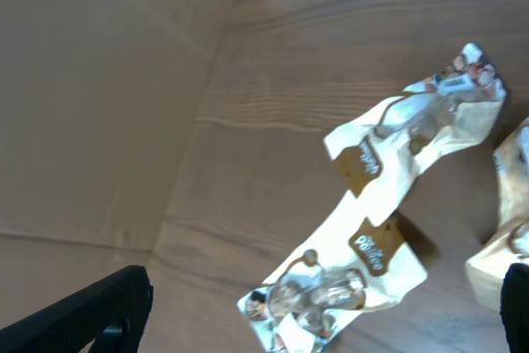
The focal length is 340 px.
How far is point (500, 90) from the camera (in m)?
0.351
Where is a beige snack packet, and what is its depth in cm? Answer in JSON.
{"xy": [433, 121], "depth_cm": 39.2}
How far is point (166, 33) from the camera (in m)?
0.590
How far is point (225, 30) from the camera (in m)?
0.692
